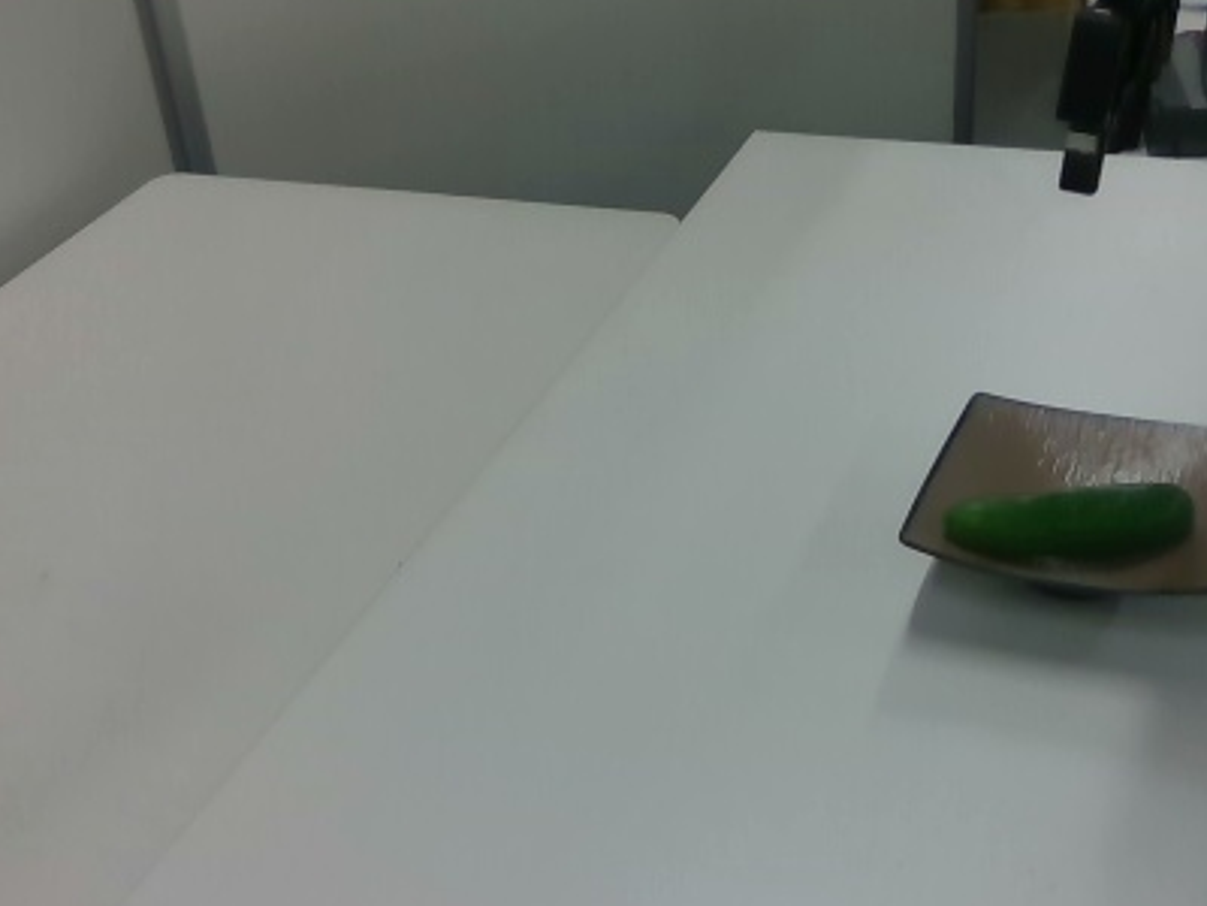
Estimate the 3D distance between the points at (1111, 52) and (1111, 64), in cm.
0.6
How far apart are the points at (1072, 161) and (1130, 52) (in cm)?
6.5
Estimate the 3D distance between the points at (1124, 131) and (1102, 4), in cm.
12.3
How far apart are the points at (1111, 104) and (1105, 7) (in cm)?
5.1
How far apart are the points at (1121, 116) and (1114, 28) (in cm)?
13.8
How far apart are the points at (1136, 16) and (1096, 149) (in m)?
0.072
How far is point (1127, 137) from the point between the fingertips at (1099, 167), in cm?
4.4
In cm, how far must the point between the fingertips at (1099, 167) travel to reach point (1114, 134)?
4.4
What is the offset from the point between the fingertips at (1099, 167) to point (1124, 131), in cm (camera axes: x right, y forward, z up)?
2.1, 2.7, 2.9
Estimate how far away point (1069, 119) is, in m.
1.008
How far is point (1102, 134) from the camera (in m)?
1.028
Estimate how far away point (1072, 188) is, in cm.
105.1
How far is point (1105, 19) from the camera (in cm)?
98.1
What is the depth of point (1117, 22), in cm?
98.0
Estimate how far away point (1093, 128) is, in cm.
100.6
